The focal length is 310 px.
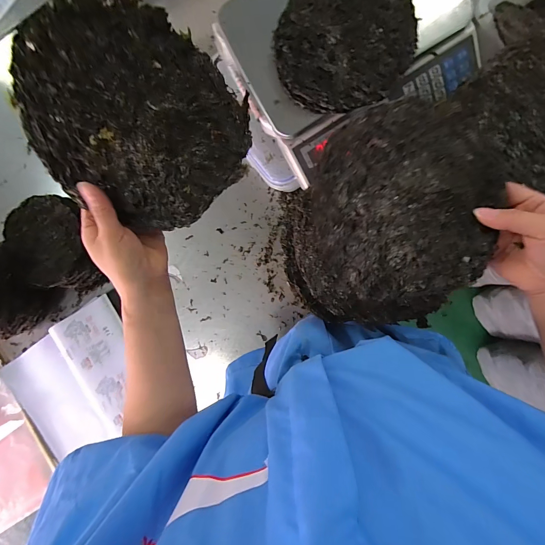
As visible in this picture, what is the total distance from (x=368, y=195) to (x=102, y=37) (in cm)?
28.3

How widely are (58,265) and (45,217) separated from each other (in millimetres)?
112

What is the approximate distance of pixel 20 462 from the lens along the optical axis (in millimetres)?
857

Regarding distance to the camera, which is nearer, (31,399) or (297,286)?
(297,286)

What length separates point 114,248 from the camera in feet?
0.98

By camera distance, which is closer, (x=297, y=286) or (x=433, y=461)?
(x=433, y=461)

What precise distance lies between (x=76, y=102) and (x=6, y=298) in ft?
2.04

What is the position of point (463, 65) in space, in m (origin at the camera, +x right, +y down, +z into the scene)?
(0.297, -0.321, 0.461)

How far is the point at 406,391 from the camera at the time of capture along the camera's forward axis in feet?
0.81

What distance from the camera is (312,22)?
0.43 meters

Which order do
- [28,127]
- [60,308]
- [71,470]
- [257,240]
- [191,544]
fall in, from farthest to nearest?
[60,308], [257,240], [71,470], [28,127], [191,544]

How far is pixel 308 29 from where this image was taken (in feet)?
1.42

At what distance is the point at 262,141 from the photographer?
1.904 ft

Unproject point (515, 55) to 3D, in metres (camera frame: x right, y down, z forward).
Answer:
(0.275, -0.245, 0.334)

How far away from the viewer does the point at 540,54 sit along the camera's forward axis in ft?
1.09

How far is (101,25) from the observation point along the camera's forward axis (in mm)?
256

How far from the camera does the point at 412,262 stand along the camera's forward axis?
0.30 metres

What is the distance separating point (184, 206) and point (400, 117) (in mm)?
231

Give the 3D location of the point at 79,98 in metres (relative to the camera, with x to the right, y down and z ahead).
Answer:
(-0.173, -0.156, 0.273)

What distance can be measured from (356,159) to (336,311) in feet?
0.59

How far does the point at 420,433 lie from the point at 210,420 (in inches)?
7.93

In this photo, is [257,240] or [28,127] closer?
[28,127]

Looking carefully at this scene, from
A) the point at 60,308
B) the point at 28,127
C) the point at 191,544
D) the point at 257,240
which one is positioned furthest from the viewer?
the point at 60,308
